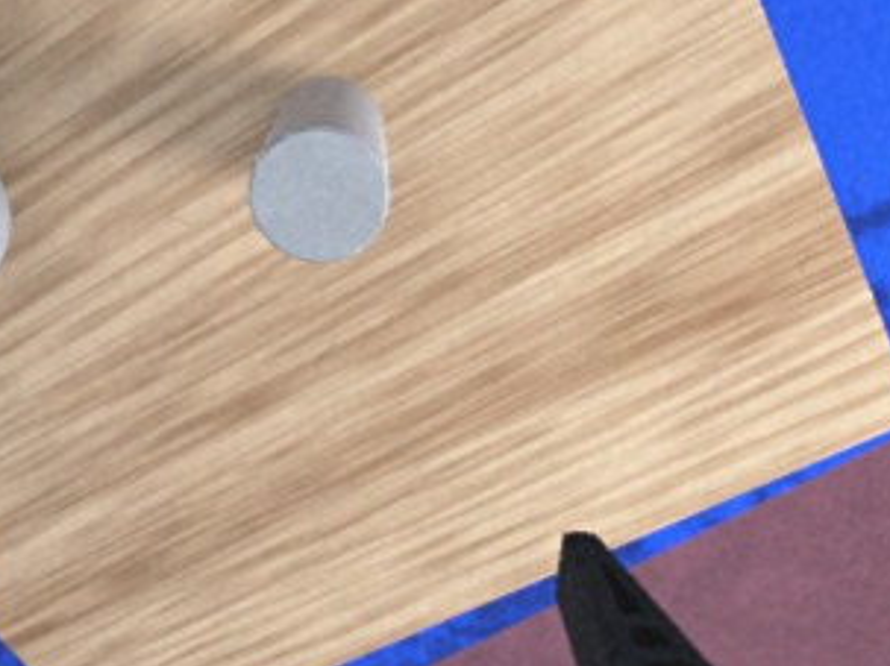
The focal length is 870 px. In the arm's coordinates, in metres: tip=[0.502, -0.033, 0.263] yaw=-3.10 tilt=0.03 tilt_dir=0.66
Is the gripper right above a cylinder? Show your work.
Cylinder: at (321, 171)
Spot straight below the gripper: (325, 207)
Error right in the image ≈ 0.002 m
Error up in the image ≈ 0.033 m
Image right, in the arm's axes = (cos(yaw), sin(yaw)) = (cos(-3.10), sin(-3.10)) = (-0.999, -0.042)
Image up, in the arm's axes = (-sin(yaw), cos(yaw)) = (0.042, -0.999)
Move = error right × image right + error up × image up = 0.002 × (-0.999, -0.042) + 0.033 × (0.042, -0.999) = (-0.001, -0.033) m
Target = tip + move = (0.502, -0.033) + (-0.001, -0.033) = (0.501, -0.066) m
Length of the move = √((-0.001)² + (-0.033)²) = 0.033 m
Lined up (within 0.02 m)? 0.033 ≥ 0.02, so no
